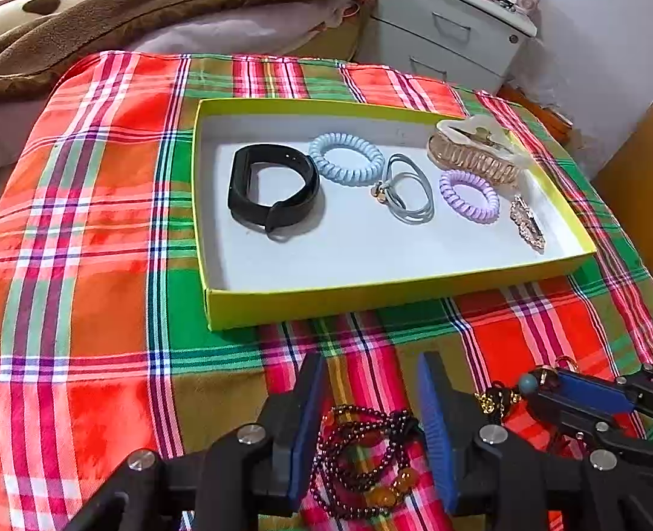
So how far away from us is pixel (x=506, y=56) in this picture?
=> Approx. 0.733 m
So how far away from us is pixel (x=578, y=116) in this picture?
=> Approx. 1.085 m
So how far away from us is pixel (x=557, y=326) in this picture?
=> Approx. 0.223 m
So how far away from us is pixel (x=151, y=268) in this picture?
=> Approx. 0.178 m
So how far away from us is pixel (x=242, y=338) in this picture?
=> Approx. 0.171 m
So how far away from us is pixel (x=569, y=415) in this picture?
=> Approx. 0.152 m
